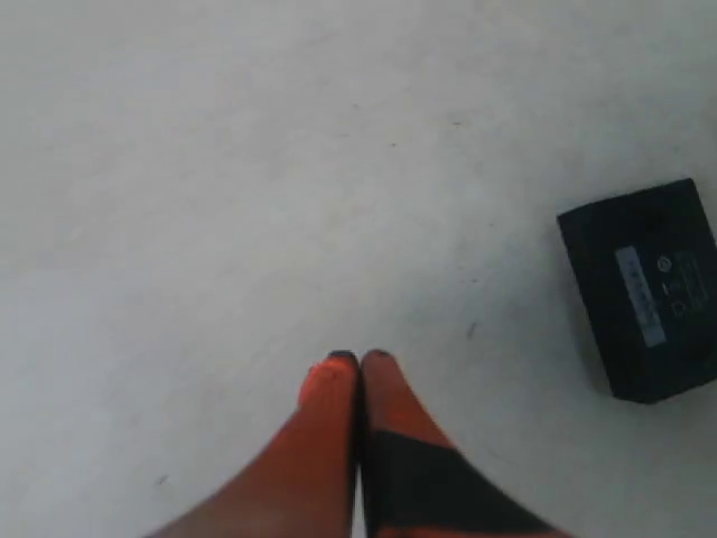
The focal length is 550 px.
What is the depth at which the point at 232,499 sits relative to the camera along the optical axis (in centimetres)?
6.5

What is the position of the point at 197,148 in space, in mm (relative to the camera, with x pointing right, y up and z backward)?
(-67, 40, -233)

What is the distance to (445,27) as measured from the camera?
265 millimetres

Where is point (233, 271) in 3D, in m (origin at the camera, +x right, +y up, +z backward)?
(-0.050, -0.011, -0.224)

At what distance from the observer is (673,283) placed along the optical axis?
0.223 m

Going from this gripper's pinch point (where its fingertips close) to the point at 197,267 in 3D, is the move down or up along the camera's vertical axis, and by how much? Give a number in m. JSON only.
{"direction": "up", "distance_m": 0.023}

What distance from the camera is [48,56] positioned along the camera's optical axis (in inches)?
9.15

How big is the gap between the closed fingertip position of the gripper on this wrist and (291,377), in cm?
10.5

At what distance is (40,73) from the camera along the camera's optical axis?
0.230m

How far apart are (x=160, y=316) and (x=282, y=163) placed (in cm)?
8.0

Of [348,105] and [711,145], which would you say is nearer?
[348,105]

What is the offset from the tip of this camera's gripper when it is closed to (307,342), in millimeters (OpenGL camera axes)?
(-21, -8, -103)

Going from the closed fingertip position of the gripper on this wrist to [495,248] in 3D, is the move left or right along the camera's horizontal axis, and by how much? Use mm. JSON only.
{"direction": "right", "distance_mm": 60}

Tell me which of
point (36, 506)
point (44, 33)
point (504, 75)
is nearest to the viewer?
point (36, 506)

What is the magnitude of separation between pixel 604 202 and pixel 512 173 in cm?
4.3

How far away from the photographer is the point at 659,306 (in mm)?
220

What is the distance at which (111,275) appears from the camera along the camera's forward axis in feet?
0.709

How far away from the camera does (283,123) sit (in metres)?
0.242

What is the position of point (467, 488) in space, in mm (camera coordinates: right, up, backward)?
(14, -31, -70)

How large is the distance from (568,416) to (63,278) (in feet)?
0.694

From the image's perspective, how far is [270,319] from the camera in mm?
222

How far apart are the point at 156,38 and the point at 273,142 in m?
0.068

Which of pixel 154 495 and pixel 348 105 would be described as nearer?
pixel 154 495

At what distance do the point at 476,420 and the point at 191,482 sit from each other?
0.114m

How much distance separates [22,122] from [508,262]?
210 millimetres

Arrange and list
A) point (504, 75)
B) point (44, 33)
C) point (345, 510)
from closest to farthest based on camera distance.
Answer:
1. point (345, 510)
2. point (44, 33)
3. point (504, 75)

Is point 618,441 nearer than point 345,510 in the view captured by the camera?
No
